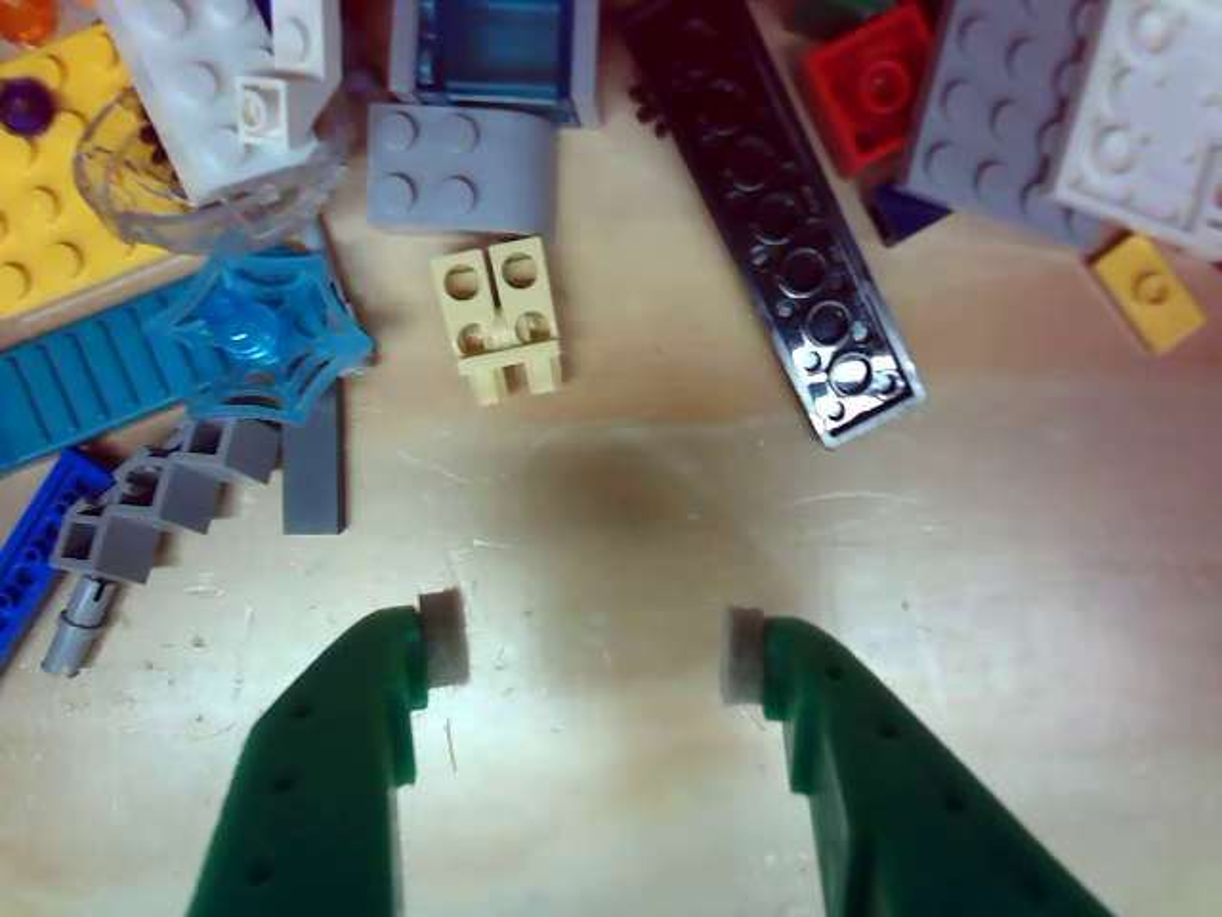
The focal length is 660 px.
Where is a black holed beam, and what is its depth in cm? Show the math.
Pixel: (793, 249)
Endpoints: (718, 232), (827, 182)
Size in pixels = sqrt((827 - 718)^2 + (232 - 182)^2) = 120 px
Physical size: about 2.3 cm
Distance = focal length * physical size / size in pixels = 660 * 2.3 / 120 = 12.6 cm
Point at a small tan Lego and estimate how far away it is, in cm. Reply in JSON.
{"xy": [501, 314], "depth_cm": 12.7}
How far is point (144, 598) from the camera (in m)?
0.139
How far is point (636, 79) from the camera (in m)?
0.133
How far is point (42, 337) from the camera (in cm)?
12.7
